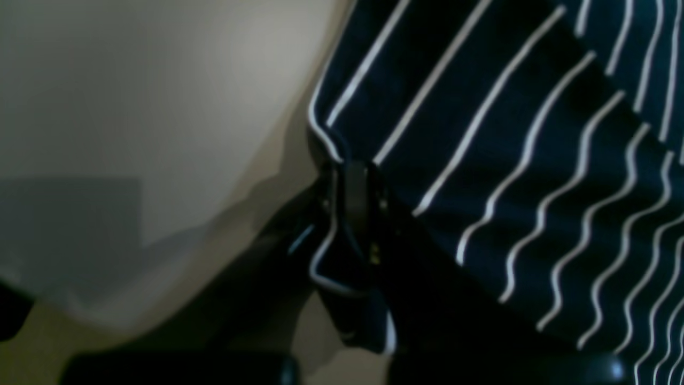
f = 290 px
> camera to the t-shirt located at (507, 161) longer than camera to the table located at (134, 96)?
Yes.
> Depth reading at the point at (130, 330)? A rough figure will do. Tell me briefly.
I'd say 11cm.
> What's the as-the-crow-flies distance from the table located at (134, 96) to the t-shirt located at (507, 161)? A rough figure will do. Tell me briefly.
Around 15cm, point to point.
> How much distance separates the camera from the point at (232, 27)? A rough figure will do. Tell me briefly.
I'd say 11cm.
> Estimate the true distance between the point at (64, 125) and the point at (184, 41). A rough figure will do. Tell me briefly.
It's about 5cm.
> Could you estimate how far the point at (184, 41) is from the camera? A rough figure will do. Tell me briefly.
11cm from the camera.
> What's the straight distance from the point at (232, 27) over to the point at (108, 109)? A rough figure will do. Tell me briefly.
Approximately 5cm.
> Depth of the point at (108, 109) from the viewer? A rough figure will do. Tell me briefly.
Roughly 10cm from the viewpoint.
